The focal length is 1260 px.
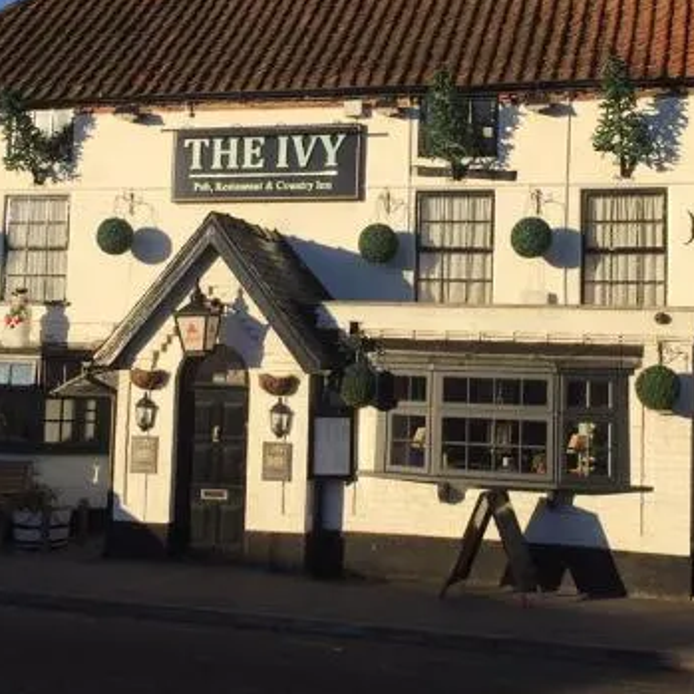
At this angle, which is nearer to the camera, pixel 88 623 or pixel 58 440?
pixel 88 623

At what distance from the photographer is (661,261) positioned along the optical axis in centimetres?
1552

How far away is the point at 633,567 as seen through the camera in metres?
14.3

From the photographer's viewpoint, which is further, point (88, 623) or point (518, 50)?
point (518, 50)

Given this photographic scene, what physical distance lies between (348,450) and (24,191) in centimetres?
625

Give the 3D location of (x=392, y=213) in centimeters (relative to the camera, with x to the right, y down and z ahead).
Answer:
(59, -173, 1632)

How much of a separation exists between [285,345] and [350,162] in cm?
293

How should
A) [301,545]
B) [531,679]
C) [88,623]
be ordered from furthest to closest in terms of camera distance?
[301,545] > [88,623] > [531,679]

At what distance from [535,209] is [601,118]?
139cm

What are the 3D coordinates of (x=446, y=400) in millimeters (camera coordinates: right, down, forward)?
(1160, 622, 14862)

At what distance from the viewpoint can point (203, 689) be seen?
916cm

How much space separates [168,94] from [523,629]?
8.78m

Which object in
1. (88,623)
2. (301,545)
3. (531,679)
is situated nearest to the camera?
(531,679)

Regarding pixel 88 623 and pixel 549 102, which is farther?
pixel 549 102

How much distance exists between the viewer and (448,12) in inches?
705

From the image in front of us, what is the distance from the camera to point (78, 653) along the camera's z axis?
34.2 feet

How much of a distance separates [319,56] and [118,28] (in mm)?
3790

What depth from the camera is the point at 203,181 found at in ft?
55.5

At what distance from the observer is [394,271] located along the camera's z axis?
1628cm

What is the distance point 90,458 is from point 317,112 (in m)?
5.67

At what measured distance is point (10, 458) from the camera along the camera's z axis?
688 inches

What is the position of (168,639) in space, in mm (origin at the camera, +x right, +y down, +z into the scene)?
(-1575, 2562, 11304)

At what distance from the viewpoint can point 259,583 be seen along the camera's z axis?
14.1 m
